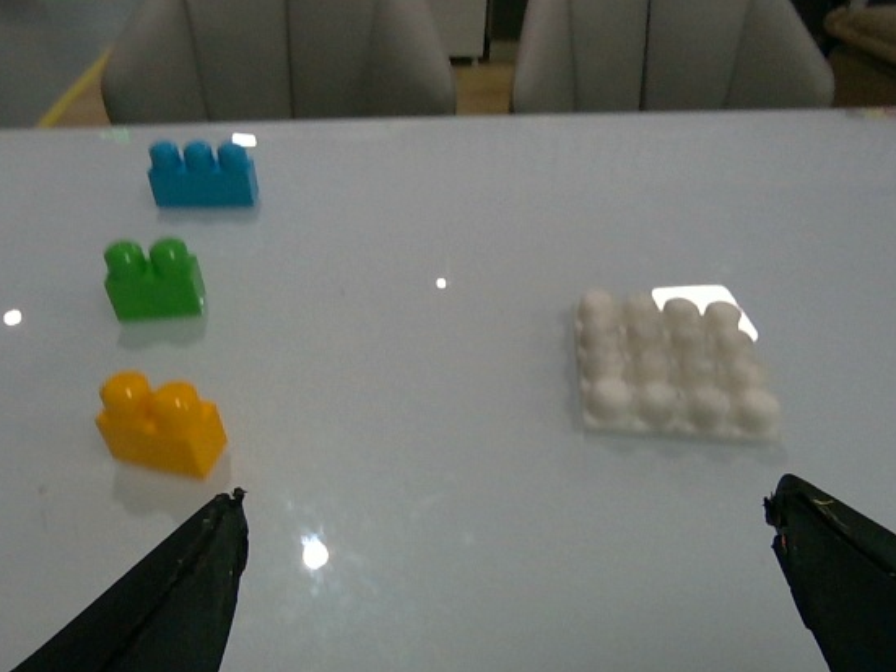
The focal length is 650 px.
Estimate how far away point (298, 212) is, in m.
0.64
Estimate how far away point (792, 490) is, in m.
0.10
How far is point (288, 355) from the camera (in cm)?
48.1
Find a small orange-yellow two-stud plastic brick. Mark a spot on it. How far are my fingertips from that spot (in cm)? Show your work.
Where the fingertips would meet: at (487, 483), depth ≈ 10.2 cm
Small orange-yellow two-stud plastic brick: at (165, 430), depth ≈ 37.1 cm
Ahead = object depth - fingertip depth = 37.1 - 10.2 = 26.9 cm
Right of the fingertips ≈ -16.1 cm
Down from the fingertips ≈ 2.7 cm
Straight-line distance = √(ahead² + right² + down²) = √(26.9² + (-16.1)² + 2.7²) = 31.5 cm
